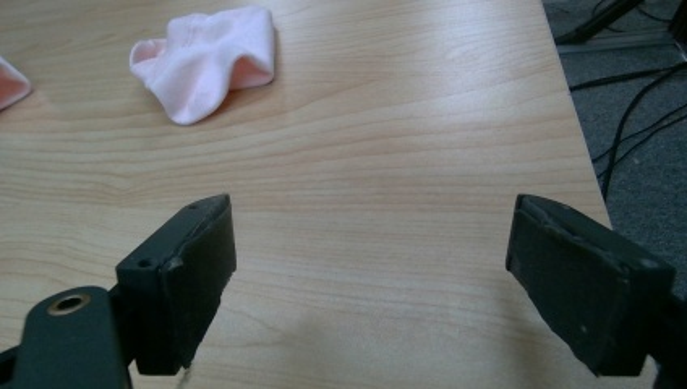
Operator: What distance separates the point at (68, 143) from the camera? Report lengths in centimeters. Format: JSON
Robot: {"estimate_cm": 21.4}
Operator: The point at (371, 310) and the point at (182, 136): how much farther off is the second one? Report lengths in centimeters. Format: JSON
Robot: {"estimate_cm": 7.9}
Operator: Looking at this photo, what's the depth of the point at (650, 169)? Report lengths in centimeters. Format: JSON
Robot: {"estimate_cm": 87.1}
